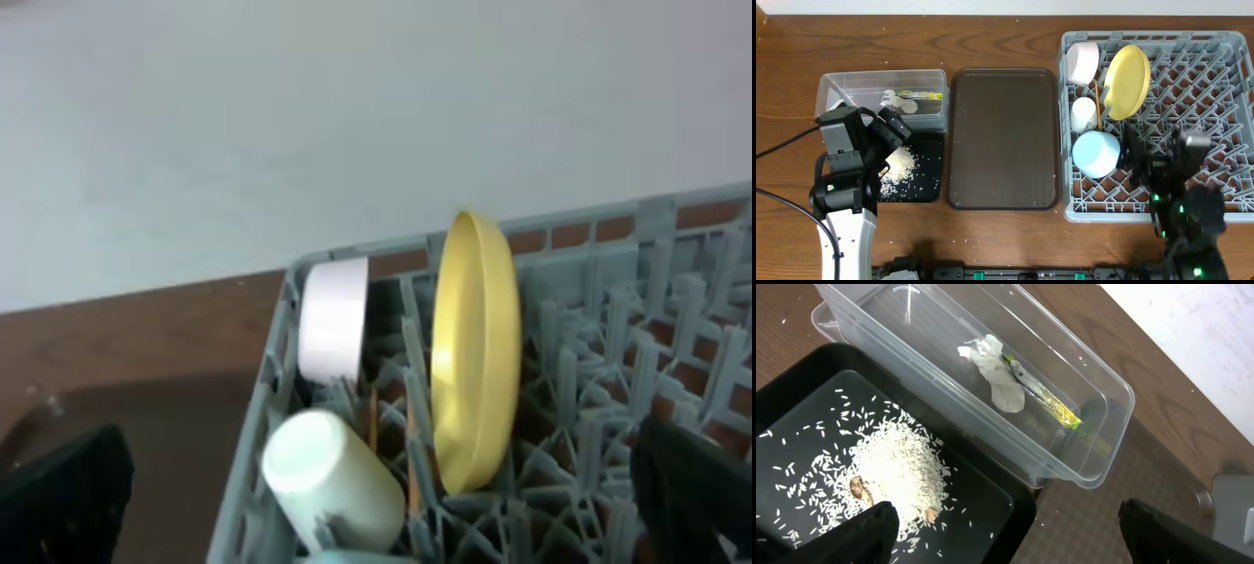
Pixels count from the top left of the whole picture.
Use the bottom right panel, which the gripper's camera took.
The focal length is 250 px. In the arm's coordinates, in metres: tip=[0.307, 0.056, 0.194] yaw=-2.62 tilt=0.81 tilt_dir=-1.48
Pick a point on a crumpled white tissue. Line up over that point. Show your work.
Crumpled white tissue: pixel (998, 372)
Spot straight below the gripper: (930, 498)
Gap right in the picture ≈ 0.060 m
Gap up in the picture ≈ 0.143 m
Picture right, in the arm's axes = (cos(yaw), sin(yaw)) = (cos(-2.62), sin(-2.62)) = (-0.867, -0.498)
Picture up, in the arm's axes = (-sin(yaw), cos(yaw)) = (0.498, -0.867)
Move = gap right × picture right + gap up × picture up = 0.060 × (-0.867, -0.498) + 0.143 × (0.498, -0.867) = (0.019, -0.154) m
Goal = tip + move = (0.307, 0.056) + (0.019, -0.154) = (0.326, -0.098) m
Length of the move = √(0.019² + (-0.154)²) = 0.155 m
Lined up before moving (within 0.02 m)? 0.155 ≥ 0.02, so no
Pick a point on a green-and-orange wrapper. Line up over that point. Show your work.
Green-and-orange wrapper: pixel (1044, 401)
Spot straight below the gripper: (930, 498)
Gap right in the picture ≈ 0.121 m
Gap up in the picture ≈ 0.117 m
Picture right, in the arm's axes = (cos(yaw), sin(yaw)) = (cos(-2.62), sin(-2.62)) = (-0.867, -0.498)
Picture up, in the arm's axes = (-sin(yaw), cos(yaw)) = (0.498, -0.867)
Move = gap right × picture right + gap up × picture up = 0.121 × (-0.867, -0.498) + 0.117 × (0.498, -0.867) = (-0.047, -0.162) m
Goal = tip + move = (0.307, 0.056) + (-0.047, -0.162) = (0.260, -0.106) m
Length of the move = √((-0.047)² + (-0.162)²) = 0.169 m
Lined up before moving (within 0.02 m)? 0.169 ≥ 0.02, so no
